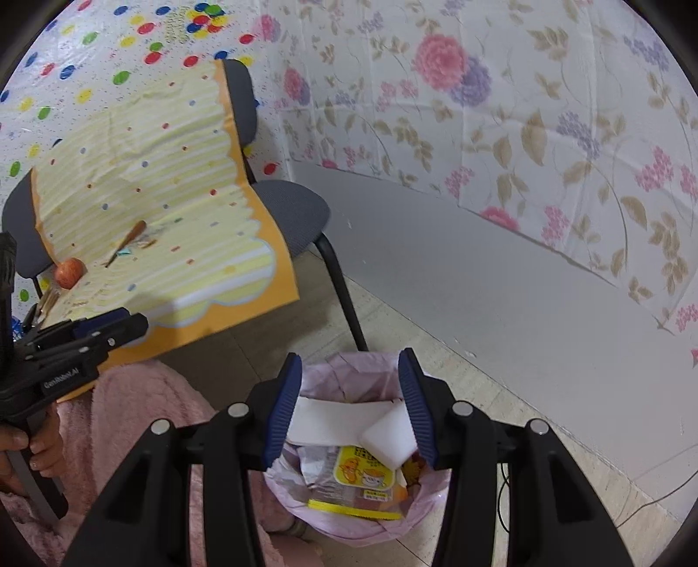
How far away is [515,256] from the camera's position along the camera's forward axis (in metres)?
0.41

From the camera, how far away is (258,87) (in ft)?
2.17

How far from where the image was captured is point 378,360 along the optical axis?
1.299 feet

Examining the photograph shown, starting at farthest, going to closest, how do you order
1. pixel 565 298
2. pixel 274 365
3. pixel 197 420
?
pixel 274 365 > pixel 565 298 > pixel 197 420

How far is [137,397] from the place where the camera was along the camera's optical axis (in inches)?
8.21

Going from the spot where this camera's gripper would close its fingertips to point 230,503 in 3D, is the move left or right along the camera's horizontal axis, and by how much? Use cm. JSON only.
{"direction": "left", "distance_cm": 2.7}

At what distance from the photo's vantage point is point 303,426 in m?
0.34

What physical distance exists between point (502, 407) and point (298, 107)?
3.291 ft

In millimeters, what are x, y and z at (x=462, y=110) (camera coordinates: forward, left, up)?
(334, -186, 301)

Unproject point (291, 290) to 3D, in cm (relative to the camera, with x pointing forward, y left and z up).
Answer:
(32.8, 7.0, 0.5)

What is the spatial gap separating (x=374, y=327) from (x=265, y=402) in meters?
0.73

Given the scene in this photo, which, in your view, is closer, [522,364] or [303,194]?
[303,194]

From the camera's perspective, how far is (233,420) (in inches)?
2.75

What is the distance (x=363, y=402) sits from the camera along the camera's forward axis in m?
0.45

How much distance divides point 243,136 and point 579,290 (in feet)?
2.42

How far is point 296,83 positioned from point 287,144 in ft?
0.82

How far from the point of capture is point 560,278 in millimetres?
348

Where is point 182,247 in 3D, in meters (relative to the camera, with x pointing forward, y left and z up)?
(0.349, 0.252, 0.071)

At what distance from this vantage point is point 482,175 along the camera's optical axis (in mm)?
380

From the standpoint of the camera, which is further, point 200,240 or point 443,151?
point 443,151

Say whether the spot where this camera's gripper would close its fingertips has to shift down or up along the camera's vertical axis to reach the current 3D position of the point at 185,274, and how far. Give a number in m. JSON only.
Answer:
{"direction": "up", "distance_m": 0.061}

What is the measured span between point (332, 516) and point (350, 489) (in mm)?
45

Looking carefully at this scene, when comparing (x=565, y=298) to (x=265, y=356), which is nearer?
(x=565, y=298)

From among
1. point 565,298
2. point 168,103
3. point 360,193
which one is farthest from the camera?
point 360,193

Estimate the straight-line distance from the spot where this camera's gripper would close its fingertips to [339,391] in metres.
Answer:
0.32

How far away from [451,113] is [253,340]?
79.6cm

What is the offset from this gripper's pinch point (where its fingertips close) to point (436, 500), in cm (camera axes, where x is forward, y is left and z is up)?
(10.0, -9.9, -19.9)
